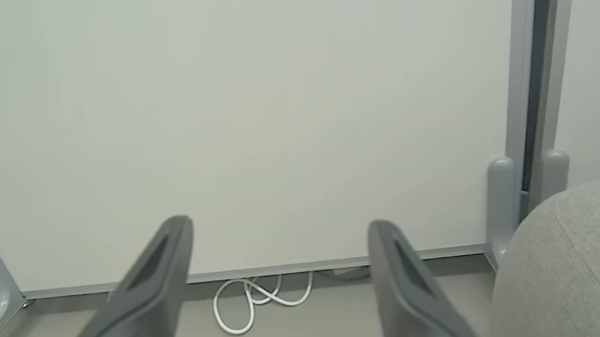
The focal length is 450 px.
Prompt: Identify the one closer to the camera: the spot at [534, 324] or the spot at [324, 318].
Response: The spot at [534, 324]

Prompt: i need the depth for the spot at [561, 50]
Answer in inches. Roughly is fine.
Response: About 25 inches

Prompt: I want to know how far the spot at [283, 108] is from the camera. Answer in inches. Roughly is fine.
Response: About 27 inches

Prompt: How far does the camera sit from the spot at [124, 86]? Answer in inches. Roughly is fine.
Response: About 27 inches

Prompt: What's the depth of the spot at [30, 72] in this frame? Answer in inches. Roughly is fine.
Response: About 27 inches

